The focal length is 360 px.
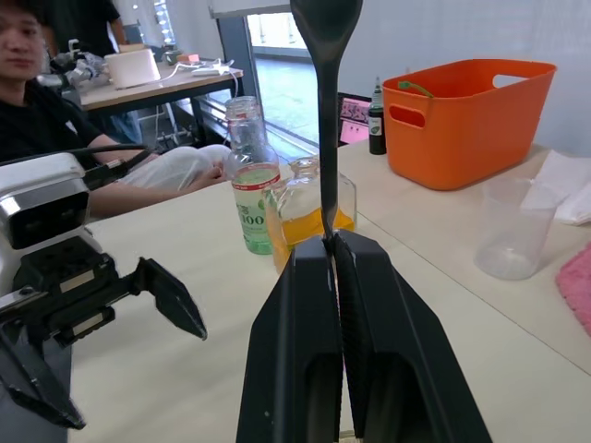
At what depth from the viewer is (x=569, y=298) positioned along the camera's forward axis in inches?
13.61

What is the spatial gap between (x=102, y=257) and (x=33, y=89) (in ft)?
3.554

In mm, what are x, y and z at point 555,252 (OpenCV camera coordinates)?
(303, 40, 418)

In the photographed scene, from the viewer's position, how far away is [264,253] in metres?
0.479

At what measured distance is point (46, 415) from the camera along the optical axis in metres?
0.152

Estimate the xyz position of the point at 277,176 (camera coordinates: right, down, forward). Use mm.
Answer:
(-22, -52, 452)

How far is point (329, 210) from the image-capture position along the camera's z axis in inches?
3.80

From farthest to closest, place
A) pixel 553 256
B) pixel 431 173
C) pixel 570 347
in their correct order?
pixel 431 173
pixel 553 256
pixel 570 347

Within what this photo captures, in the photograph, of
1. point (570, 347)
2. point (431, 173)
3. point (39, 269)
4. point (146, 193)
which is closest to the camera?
point (39, 269)

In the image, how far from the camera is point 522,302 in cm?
36.4

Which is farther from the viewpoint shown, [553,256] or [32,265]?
[553,256]

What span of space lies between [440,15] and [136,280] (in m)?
0.894

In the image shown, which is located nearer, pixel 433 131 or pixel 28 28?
pixel 433 131

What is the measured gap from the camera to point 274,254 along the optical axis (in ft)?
1.380

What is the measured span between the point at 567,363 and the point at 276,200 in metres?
0.296

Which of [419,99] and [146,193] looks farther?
[146,193]

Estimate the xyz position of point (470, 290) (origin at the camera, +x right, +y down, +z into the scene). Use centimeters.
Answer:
(18.8, 7.7, 38.8)

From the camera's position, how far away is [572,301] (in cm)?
34.0

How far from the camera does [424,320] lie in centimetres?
6.5

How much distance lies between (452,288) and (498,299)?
44 millimetres

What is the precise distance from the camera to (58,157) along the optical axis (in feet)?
0.712

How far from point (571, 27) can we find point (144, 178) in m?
0.947

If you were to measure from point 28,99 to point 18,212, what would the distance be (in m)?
1.054
